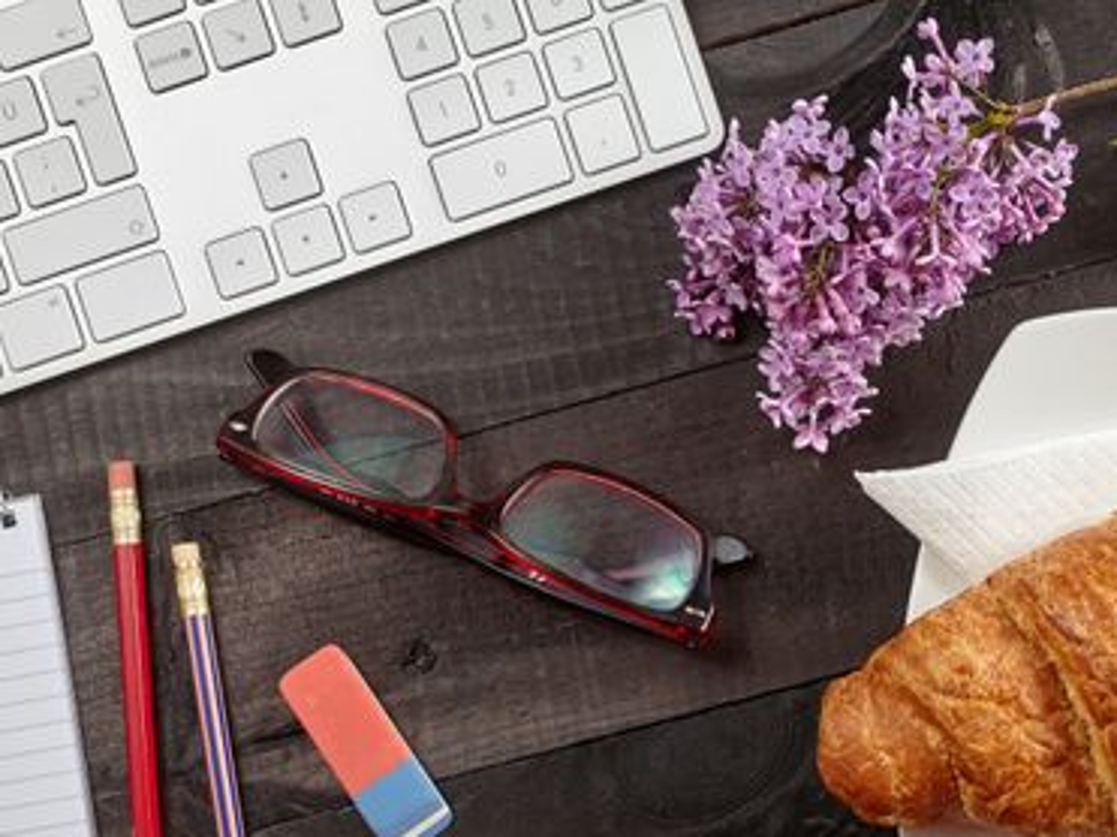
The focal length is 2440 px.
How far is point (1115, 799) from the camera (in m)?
0.57
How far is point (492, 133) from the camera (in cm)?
62.7
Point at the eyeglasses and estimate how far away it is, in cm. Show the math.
Location: (498, 534)
Edges: (233, 413), (709, 588)
Size in pixels = √((709 − 233)² + (588 − 413)²) = 507 px
True size ≈ 13.4 cm
Depth = focal length × true size ÷ size in pixels = 2440 × 13.4 ÷ 507 = 64.5 cm
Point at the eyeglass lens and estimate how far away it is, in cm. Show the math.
Location: (353, 438)
Edges: (263, 410), (444, 465)
Size in pixels = √((444 − 263)² + (465 − 410)²) = 189 px
True size ≈ 5.0 cm
Depth = focal length × true size ÷ size in pixels = 2440 × 5.0 ÷ 189 = 64.6 cm
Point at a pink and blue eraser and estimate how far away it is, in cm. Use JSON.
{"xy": [365, 751], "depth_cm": 64.8}
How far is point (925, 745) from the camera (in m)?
0.58
